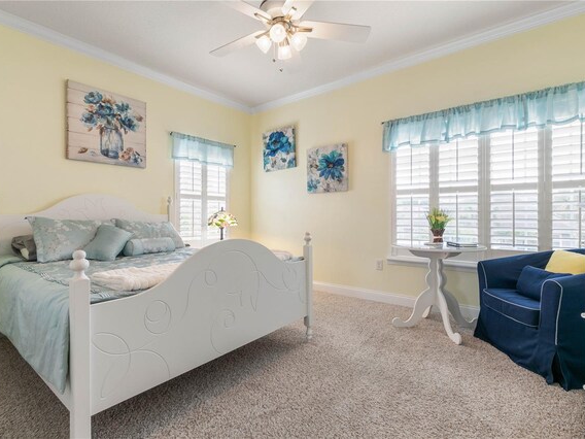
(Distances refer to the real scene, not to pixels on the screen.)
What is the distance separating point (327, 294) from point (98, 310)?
9.61 feet

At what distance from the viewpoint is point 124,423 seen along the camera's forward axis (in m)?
1.41

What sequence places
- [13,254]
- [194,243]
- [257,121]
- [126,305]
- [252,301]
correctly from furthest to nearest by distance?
[257,121], [194,243], [13,254], [252,301], [126,305]

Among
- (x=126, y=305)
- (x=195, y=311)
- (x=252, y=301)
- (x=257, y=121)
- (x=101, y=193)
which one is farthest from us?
(x=257, y=121)

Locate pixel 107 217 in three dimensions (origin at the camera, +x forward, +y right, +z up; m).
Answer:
(2.96, -1.88, 0.02)

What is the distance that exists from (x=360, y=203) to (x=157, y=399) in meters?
2.77

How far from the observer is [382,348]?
7.36 ft

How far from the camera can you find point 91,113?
9.49 ft

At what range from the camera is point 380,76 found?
344 cm

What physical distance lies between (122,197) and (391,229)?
9.77ft

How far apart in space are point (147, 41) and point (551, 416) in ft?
13.1

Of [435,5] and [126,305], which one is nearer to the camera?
[126,305]

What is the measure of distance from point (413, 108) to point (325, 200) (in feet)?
4.67

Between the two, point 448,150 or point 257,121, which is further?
point 257,121

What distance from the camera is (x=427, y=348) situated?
2.25 metres

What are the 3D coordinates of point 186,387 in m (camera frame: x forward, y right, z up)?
(1.70, -0.61, -0.97)

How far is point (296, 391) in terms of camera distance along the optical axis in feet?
5.54

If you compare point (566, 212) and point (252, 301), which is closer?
point (252, 301)

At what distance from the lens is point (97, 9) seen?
93.1 inches

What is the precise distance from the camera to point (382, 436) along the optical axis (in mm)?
1353

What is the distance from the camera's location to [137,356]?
1316 millimetres

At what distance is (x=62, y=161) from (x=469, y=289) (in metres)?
4.05

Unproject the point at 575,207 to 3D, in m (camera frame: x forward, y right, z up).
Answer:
(2.47, 2.27, 0.09)
